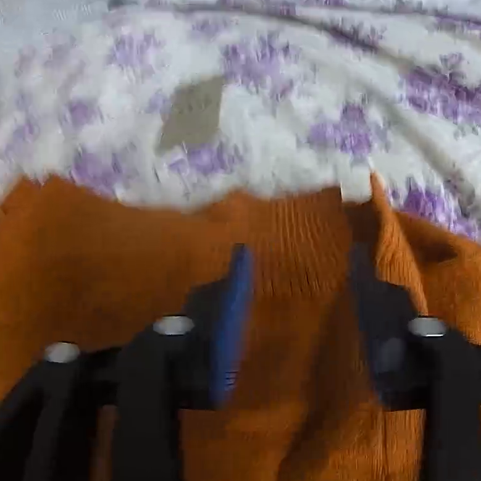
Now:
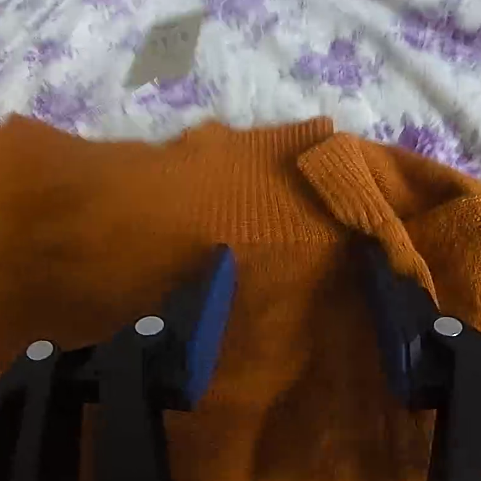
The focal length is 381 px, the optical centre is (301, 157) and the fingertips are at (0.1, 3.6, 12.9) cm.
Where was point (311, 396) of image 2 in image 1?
[319, 428]
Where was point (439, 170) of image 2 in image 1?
[437, 231]
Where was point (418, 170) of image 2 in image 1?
[419, 233]
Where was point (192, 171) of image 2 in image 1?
[223, 242]
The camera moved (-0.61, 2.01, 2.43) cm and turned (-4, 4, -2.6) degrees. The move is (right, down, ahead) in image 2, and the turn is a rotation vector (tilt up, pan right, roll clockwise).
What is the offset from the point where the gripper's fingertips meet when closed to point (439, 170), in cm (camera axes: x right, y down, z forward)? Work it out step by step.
Same point in image 1: (437, 231)
Lens distortion: too large to triangulate
Depth ≈ 12.9 cm
Right of the camera ≈ 4.9 cm
Down from the camera ≈ 0.4 cm
From the fingertips = (right, down, depth) - fingertips = (4.9, 0.4, 12.9) - (0.1, 3.6, 12.9) = (4.8, -3.2, 0.0) cm
Between the fingers? no
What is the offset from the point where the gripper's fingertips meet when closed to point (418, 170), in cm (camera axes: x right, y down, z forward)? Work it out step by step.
Same point in image 1: (419, 233)
Lens distortion: too large to triangulate
Depth ≈ 13.1 cm
Right of the camera ≈ 4.2 cm
Down from the camera ≈ 0.5 cm
From the fingertips = (right, down, depth) - fingertips = (4.2, 0.5, 13.1) - (0.1, 3.6, 12.9) = (4.1, -3.1, 0.2) cm
Between the fingers? no
